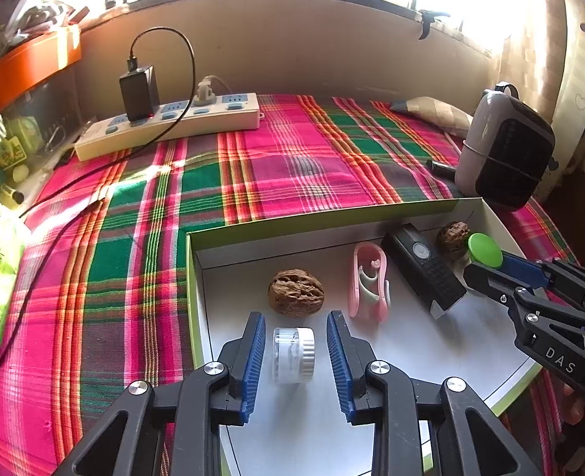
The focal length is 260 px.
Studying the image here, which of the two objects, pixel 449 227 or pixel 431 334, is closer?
pixel 431 334

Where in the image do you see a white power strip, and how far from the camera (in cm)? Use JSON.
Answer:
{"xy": [168, 120], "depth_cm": 25.5}

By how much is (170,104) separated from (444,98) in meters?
0.583

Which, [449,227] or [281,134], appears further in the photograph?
[281,134]

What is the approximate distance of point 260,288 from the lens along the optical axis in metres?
0.151

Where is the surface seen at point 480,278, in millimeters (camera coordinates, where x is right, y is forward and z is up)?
(126, 136, -25)

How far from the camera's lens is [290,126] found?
303 mm

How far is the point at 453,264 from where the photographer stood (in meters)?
0.175

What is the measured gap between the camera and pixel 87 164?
0.787 feet

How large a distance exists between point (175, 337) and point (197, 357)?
0.046 m

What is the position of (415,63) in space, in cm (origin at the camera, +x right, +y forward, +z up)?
(25.9, 40.7, 37.7)

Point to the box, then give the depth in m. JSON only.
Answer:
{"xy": [378, 216], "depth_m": 0.164}

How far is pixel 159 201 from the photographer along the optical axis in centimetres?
19.8

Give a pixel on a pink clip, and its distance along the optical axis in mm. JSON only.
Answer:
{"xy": [368, 281], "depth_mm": 145}

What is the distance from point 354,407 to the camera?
0.062 m

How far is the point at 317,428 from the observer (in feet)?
0.331

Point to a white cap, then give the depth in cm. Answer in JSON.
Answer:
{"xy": [294, 354], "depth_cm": 10.3}

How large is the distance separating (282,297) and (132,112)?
0.978ft

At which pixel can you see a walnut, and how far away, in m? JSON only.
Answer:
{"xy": [296, 291], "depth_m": 0.126}

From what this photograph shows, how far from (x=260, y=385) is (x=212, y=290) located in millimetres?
63

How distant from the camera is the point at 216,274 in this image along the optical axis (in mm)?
154

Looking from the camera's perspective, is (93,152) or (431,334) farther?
(93,152)
